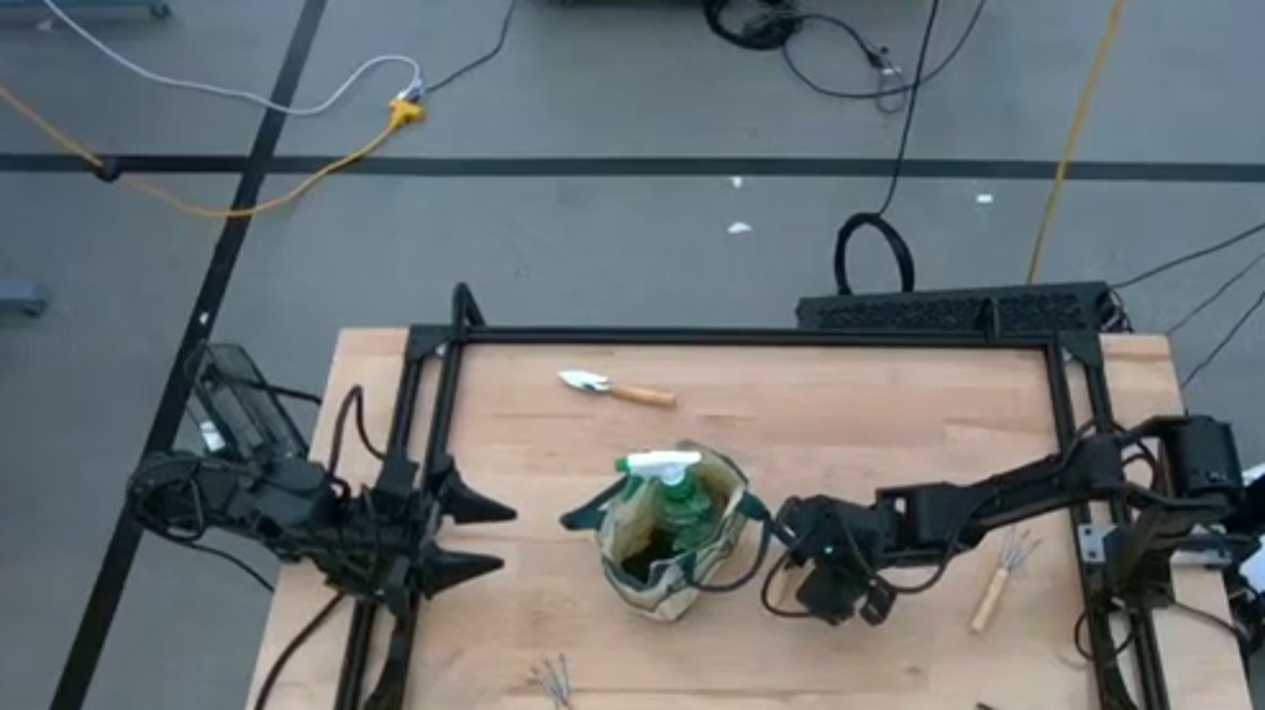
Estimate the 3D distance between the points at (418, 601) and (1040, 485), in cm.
59.5
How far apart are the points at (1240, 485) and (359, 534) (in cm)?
78.7
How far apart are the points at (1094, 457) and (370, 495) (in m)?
0.678
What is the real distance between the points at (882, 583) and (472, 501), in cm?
48.1
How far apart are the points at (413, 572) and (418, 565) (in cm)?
1.5
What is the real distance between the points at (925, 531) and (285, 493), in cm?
59.3
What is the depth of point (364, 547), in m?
0.794
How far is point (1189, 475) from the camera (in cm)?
67.6
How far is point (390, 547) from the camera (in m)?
0.795
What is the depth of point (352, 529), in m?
0.783
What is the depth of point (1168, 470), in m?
0.700
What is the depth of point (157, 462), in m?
0.872
